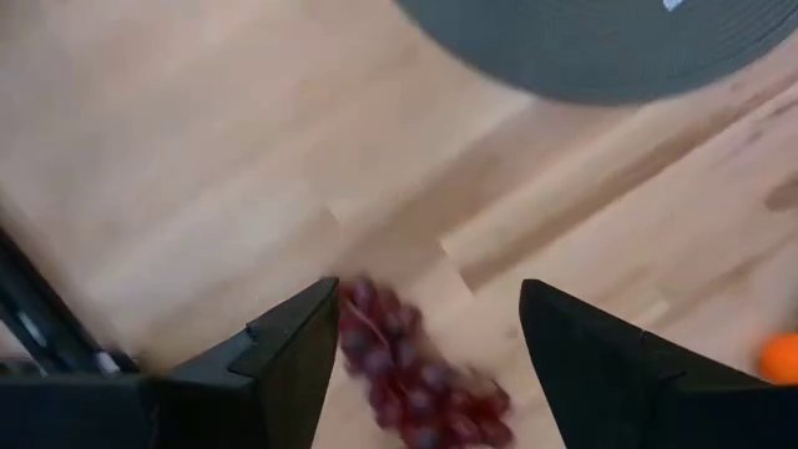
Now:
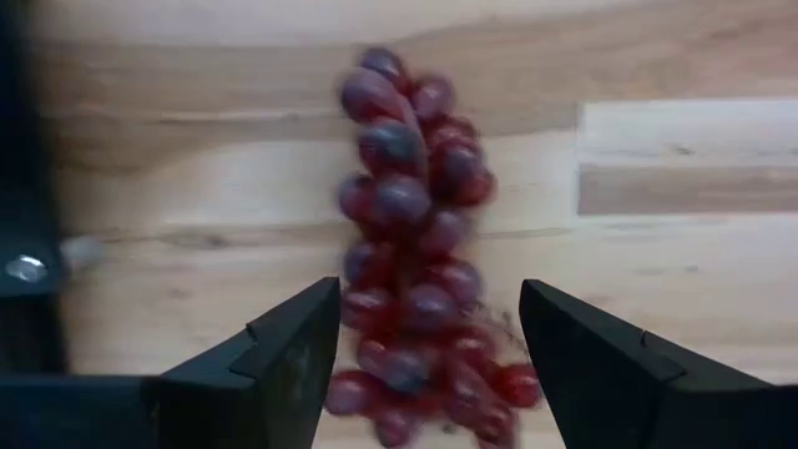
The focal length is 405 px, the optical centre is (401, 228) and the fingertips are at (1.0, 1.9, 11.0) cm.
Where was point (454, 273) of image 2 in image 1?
[424, 373]
